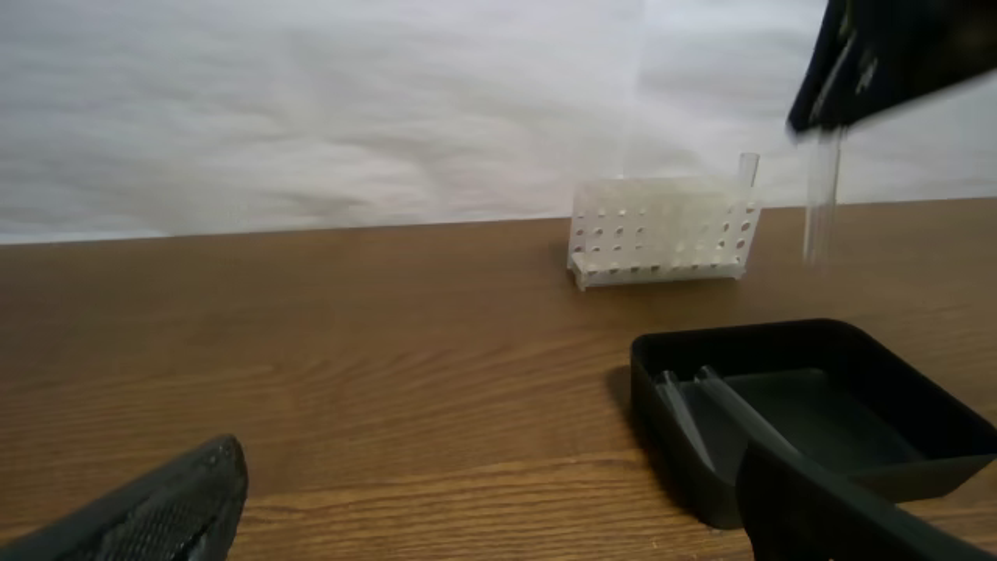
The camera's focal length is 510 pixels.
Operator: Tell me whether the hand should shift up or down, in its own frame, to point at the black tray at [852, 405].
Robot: Go down.
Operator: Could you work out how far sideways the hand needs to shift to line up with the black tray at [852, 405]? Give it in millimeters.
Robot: Should be 256 millimeters to the right.
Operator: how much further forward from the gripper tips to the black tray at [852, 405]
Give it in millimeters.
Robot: It's 219 millimeters.
